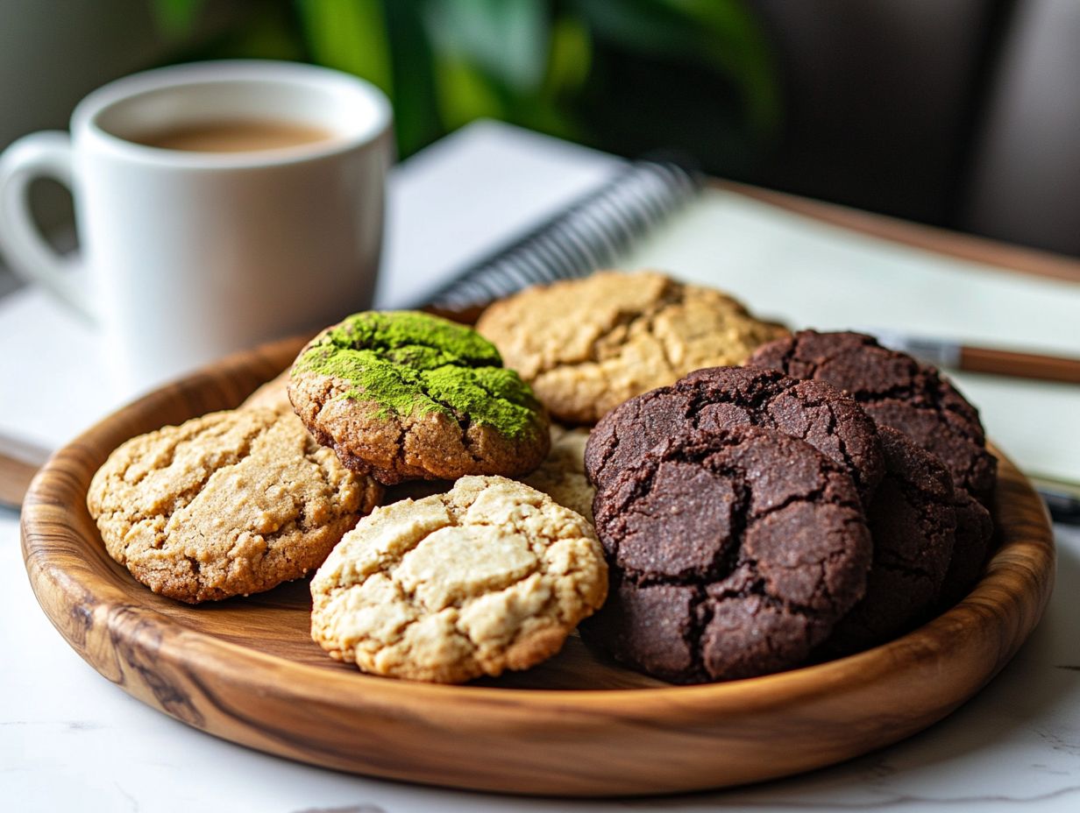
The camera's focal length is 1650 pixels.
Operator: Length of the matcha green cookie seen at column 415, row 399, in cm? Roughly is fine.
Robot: 7
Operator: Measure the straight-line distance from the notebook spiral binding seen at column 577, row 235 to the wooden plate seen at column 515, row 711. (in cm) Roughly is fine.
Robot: 32
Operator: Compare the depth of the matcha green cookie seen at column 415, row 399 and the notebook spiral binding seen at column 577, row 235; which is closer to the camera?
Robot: matcha green cookie
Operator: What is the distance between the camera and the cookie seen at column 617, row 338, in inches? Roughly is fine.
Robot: 19
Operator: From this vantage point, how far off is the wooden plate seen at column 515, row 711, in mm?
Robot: 349
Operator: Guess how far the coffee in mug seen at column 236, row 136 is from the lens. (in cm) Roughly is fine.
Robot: 56
